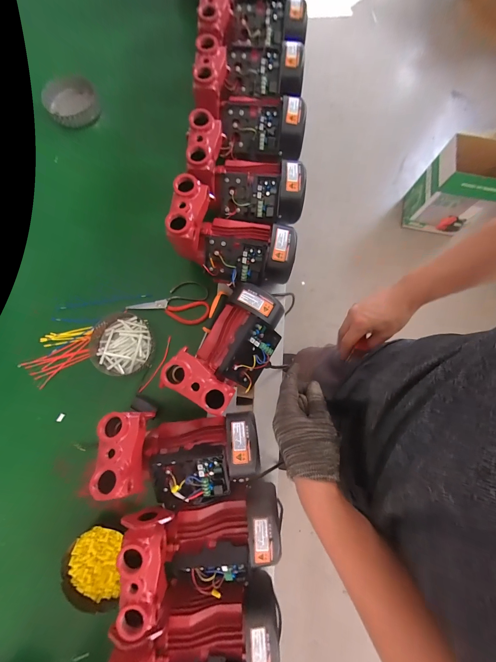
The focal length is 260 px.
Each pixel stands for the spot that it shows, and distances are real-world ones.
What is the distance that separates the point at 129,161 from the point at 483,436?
36.02 inches

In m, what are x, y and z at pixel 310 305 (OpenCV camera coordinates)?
(0.330, -0.137, 1.383)

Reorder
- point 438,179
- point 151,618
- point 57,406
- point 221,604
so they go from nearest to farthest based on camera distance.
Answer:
point 151,618 < point 221,604 < point 57,406 < point 438,179

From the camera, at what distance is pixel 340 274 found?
1.35 m

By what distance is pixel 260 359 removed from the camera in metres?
0.51

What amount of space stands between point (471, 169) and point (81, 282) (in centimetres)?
165.6

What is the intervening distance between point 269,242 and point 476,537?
488mm

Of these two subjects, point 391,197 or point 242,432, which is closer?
point 242,432

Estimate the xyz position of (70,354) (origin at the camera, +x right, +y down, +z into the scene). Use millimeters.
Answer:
(-404, 53, 594)

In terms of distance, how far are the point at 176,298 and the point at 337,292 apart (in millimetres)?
986

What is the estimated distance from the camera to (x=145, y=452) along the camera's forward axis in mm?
442

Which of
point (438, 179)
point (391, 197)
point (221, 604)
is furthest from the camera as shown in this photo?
point (391, 197)

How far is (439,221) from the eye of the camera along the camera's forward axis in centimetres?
130.4

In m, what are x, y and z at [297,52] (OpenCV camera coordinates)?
(0.113, -0.640, 0.599)

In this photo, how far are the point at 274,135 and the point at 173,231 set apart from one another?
357 millimetres

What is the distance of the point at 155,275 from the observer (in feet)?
2.69

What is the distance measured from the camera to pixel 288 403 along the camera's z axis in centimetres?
34.6

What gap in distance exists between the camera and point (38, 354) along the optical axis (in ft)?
2.43

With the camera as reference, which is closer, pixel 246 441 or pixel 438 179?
pixel 246 441

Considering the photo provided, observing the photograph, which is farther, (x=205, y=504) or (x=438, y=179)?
(x=438, y=179)

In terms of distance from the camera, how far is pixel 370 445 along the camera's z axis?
0.33m

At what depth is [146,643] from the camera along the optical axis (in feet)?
1.22

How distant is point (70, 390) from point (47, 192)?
53.0 cm
